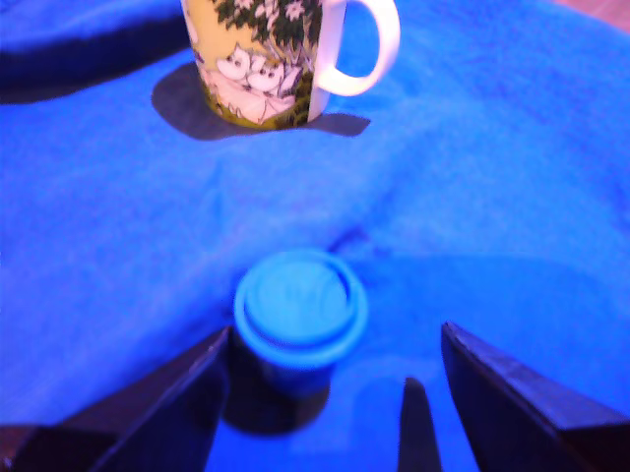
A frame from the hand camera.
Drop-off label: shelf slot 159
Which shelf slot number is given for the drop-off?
Slot 159
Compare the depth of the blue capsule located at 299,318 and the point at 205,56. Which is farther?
The point at 205,56.
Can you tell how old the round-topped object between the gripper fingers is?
No, its age can't be told from the photo.
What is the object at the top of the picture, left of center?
It is a mug with a handle, decorated with white cartoon characters and plants.
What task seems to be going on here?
The gripper seems to be lining up to pick up the small blue round-topped object.
